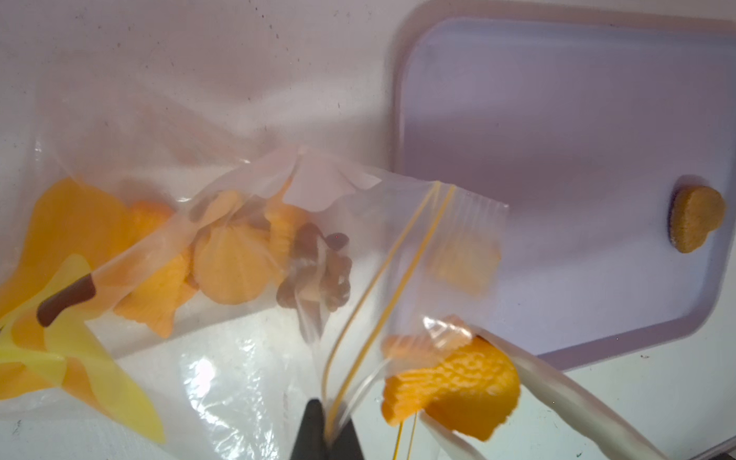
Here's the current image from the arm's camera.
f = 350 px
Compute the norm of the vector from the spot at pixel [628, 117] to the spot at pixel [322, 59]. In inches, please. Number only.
8.8
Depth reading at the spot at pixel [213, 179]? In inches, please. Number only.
6.5
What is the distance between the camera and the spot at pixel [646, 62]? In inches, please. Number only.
10.4
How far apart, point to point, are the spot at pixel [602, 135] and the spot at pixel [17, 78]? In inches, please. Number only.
13.1
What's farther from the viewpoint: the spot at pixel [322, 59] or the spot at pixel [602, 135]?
spot at pixel [602, 135]
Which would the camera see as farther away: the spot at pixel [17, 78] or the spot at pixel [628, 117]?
spot at pixel [628, 117]
